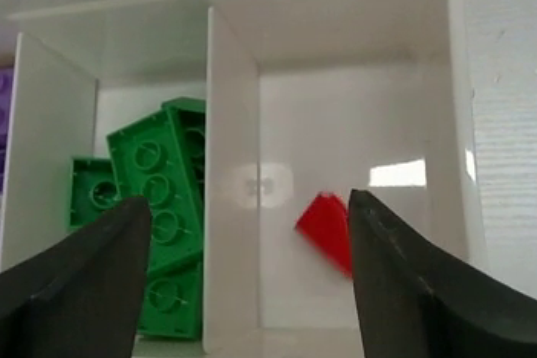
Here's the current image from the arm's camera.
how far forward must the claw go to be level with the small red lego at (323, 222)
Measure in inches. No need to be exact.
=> Along the tool axis, the small red lego at (323, 222) sits beyond the tool tip by 2 in.
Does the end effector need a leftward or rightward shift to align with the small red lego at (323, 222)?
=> From the hand's current position, the small red lego at (323, 222) is to the right.
